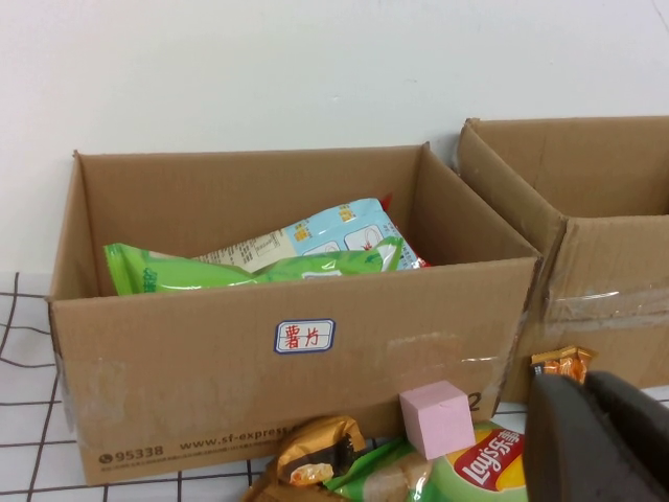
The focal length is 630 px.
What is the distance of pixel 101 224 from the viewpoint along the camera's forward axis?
1.794 ft

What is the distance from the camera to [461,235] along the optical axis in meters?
0.537

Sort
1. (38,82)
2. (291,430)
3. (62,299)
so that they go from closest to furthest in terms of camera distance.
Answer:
(62,299) < (291,430) < (38,82)

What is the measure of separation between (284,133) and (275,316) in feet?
0.776

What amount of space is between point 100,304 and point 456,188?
1.041 ft

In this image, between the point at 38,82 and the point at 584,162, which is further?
the point at 584,162

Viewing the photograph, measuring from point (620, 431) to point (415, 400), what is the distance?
0.353 meters

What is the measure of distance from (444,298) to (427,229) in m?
0.186

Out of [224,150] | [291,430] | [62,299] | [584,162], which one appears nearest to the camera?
[62,299]

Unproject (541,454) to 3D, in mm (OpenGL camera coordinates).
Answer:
(34, -31, -102)

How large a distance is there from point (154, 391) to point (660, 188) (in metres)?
0.556

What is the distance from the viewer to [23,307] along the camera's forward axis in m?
0.568

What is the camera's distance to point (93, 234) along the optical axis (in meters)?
0.545

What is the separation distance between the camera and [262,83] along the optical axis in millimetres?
537

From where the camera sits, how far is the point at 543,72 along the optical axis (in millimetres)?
587

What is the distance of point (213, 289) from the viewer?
36.5 cm

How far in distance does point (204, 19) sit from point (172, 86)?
0.197 ft

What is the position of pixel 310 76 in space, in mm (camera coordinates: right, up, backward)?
(-17, 157, -542)

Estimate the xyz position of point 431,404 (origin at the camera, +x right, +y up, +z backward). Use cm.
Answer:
(6.9, -9.9, -43.1)

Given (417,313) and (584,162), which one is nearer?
(417,313)

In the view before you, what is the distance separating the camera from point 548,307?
47.5 cm

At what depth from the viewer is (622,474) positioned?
0.256 ft
